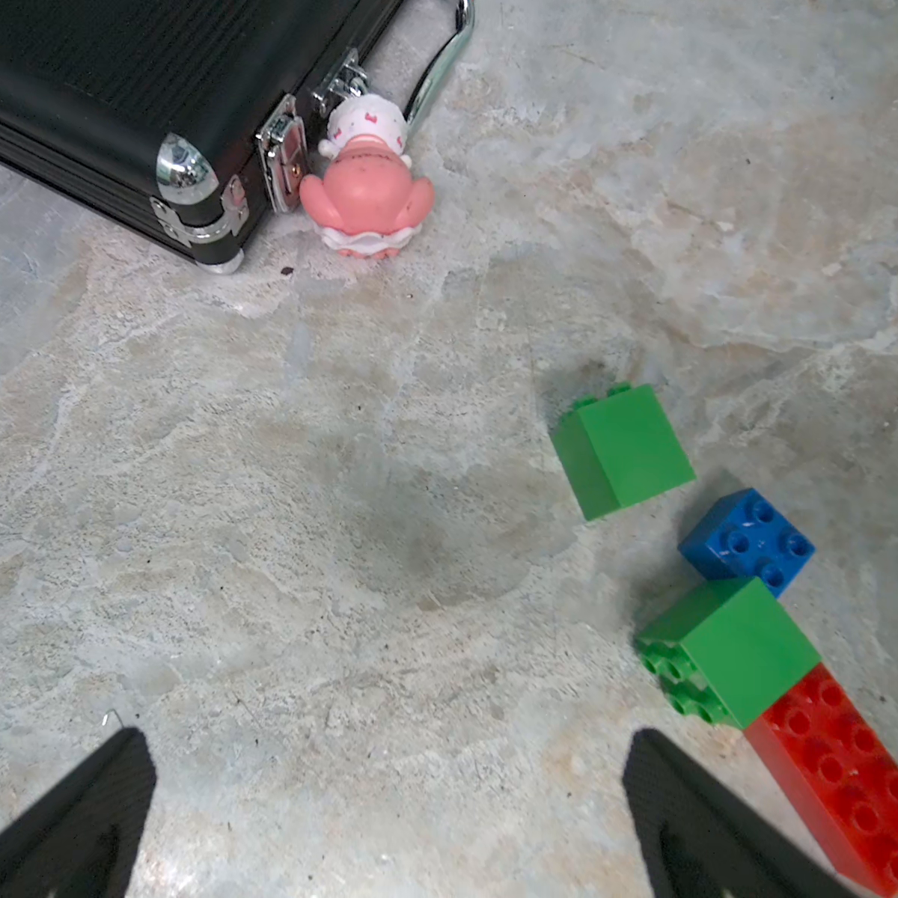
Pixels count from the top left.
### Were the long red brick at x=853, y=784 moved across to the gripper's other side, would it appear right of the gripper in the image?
no

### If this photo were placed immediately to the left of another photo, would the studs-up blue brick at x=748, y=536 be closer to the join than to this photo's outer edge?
yes

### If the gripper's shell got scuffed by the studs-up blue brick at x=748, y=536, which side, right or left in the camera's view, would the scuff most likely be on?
right

